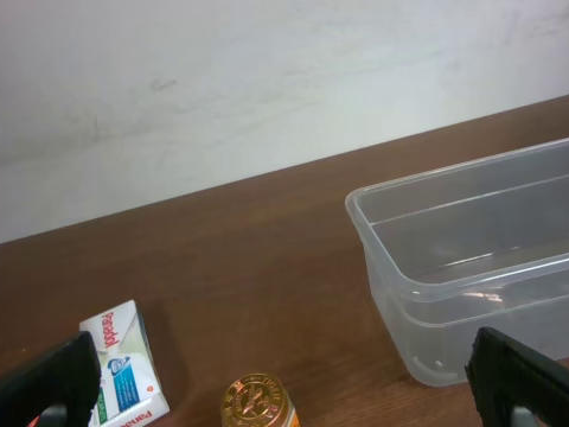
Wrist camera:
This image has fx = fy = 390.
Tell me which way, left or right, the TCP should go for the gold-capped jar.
Pretty sure it's left.

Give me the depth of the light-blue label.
The light-blue label sits about 11.5 inches away.

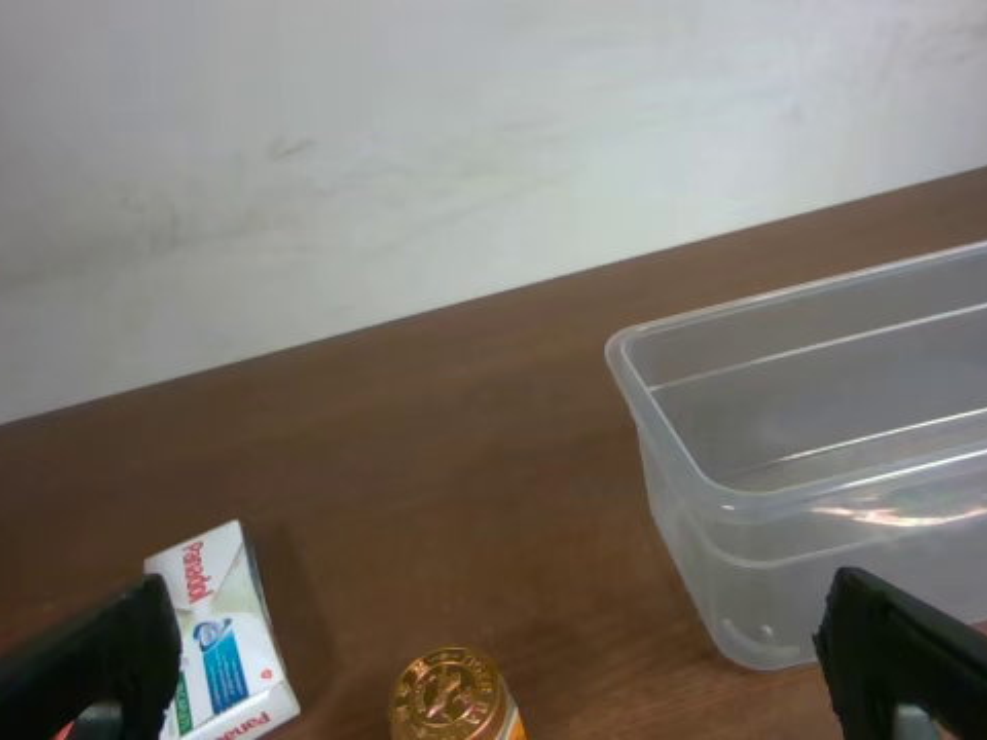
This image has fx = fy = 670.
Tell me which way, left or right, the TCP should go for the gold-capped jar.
Pretty sure it's left.

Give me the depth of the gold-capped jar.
The gold-capped jar sits about 8.6 inches away.

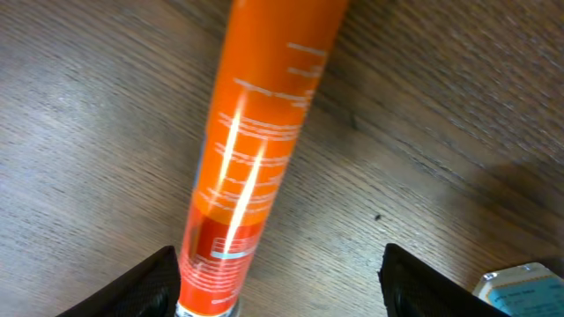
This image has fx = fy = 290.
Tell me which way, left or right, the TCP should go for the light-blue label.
Pretty sure it's right.

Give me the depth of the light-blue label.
The light-blue label sits about 4.7 inches away.

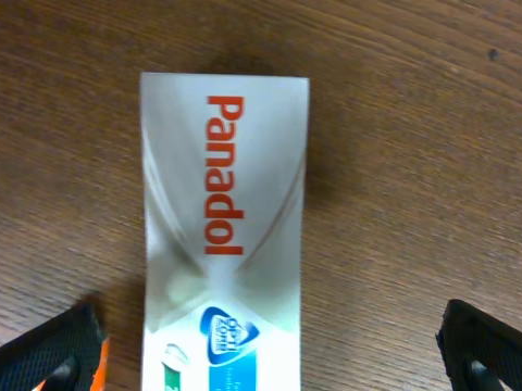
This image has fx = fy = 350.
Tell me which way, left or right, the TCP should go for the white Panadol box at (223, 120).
Pretty sure it's left.

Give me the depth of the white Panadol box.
The white Panadol box sits about 4.2 inches away.

